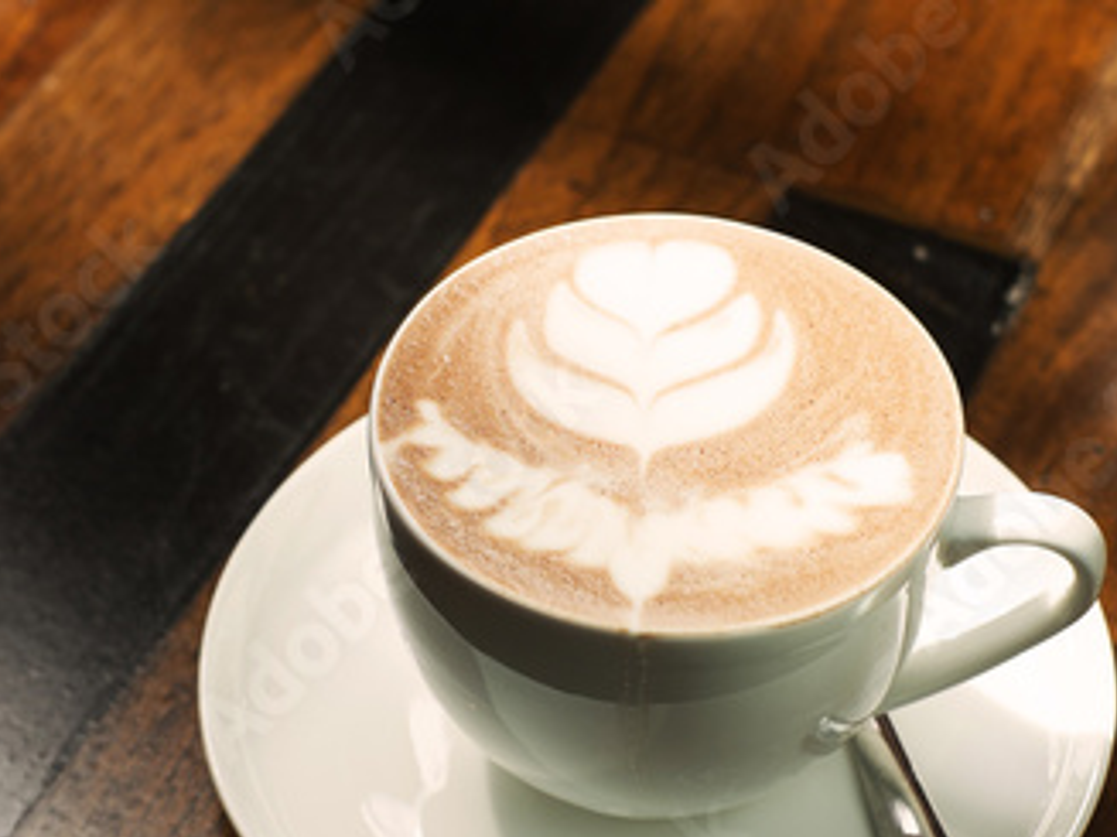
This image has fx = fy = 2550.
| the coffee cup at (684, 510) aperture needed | 3.6 inches |
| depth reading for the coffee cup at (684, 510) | 15.2 inches |
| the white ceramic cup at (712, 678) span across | 4.0 inches |
